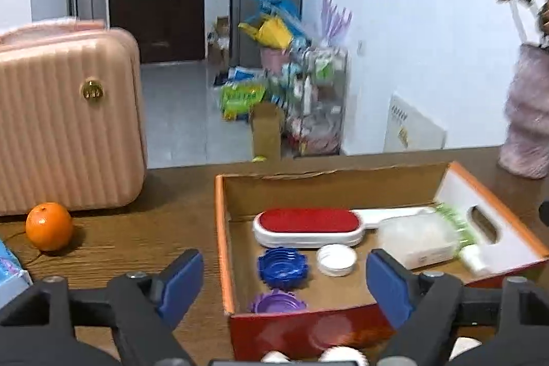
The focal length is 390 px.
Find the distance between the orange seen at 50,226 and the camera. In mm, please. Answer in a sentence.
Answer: Seen from the camera, the orange seen at 50,226 lies at a depth of 396mm.
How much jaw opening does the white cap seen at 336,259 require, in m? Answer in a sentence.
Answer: The breadth of the white cap seen at 336,259 is about 0.045m.
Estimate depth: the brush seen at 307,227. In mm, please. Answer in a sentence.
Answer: The brush seen at 307,227 lies at roughly 444mm from the camera.
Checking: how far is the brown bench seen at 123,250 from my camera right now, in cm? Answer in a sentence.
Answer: The estimated depth of the brown bench seen at 123,250 from the camera is 43.3cm.
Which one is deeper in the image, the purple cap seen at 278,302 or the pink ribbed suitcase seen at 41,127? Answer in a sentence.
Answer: Ranking the pink ribbed suitcase seen at 41,127 and the purple cap seen at 278,302 by depth, the farther comes out as the pink ribbed suitcase.
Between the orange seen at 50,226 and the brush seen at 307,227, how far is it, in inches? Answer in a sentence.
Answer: The distance from the brush seen at 307,227 to the orange seen at 50,226 is 12.3in.
